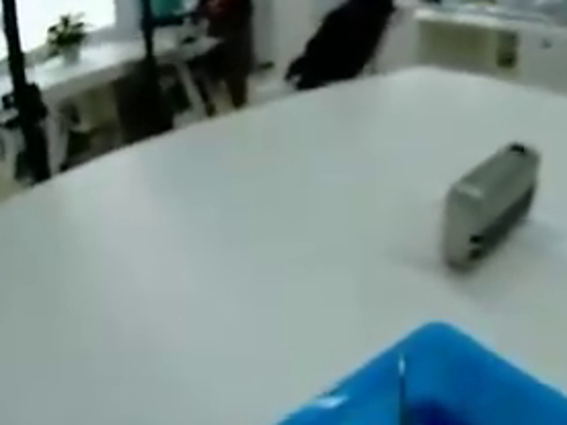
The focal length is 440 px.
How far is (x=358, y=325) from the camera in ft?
0.899

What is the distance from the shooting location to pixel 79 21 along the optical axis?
2474 millimetres

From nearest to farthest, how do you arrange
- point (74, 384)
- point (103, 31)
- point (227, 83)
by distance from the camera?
1. point (74, 384)
2. point (227, 83)
3. point (103, 31)

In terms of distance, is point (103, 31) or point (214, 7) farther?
point (103, 31)

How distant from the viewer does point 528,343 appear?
23.1cm

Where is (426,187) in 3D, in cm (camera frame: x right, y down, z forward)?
(14.6, -2.6, 43.0)

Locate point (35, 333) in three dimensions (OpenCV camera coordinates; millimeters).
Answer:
(-205, 92, 301)

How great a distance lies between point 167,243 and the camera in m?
0.395

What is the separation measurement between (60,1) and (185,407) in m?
4.375

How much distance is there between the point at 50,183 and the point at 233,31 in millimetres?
1924

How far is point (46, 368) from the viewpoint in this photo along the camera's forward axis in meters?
0.268

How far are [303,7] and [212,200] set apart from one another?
141.92 inches

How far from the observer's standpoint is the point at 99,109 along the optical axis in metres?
2.473

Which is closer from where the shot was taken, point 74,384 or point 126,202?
point 74,384

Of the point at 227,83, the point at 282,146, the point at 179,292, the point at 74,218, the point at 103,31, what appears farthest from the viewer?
the point at 103,31

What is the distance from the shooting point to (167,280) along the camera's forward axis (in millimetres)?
344

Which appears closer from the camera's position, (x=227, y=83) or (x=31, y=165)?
(x=31, y=165)

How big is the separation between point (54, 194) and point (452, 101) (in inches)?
26.01

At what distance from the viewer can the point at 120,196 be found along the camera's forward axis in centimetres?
50.1

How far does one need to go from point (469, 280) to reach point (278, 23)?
4051mm

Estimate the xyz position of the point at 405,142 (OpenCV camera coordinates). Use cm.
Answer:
(15.8, -9.2, 54.7)

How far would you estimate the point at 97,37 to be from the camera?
377.8cm

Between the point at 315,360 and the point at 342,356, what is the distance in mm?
17
